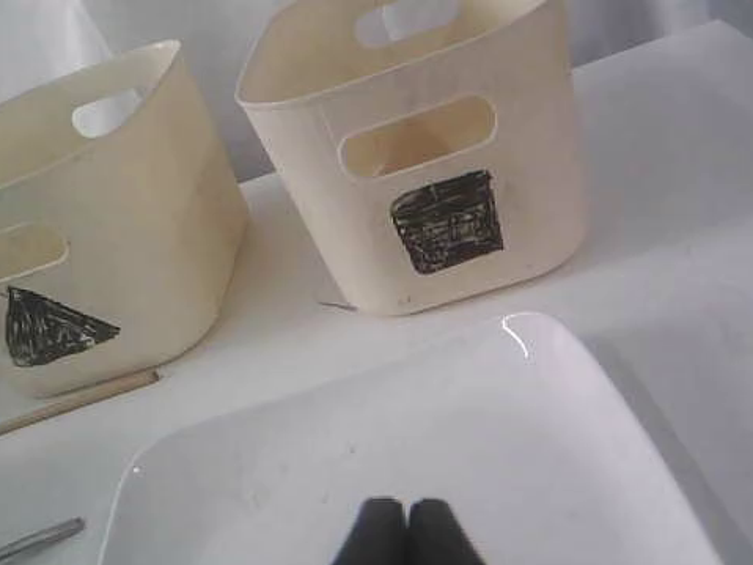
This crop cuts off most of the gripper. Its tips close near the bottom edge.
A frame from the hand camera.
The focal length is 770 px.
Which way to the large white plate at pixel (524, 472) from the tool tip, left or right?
right
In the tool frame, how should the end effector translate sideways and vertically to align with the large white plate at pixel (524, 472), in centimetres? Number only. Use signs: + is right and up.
(5.7, -9.7)
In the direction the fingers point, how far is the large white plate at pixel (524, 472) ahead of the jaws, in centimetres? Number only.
19.8
